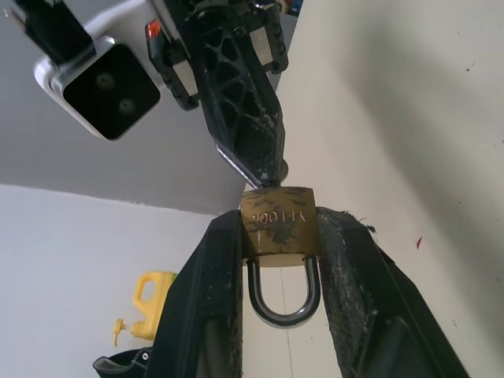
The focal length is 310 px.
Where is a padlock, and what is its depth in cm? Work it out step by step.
Position in the image: (279, 216)
Endpoints: (279, 187), (285, 327)
Apparent span = sqrt((285 - 279)^2 + (327 - 187)^2) = 140 px
True span: about 4.2 cm
Distance from the camera = focal length * true span / apparent span = 310 * 4.2 / 140 = 9.3 cm
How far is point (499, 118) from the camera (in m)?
0.13
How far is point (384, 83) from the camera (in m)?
0.23
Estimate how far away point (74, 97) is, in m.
0.14
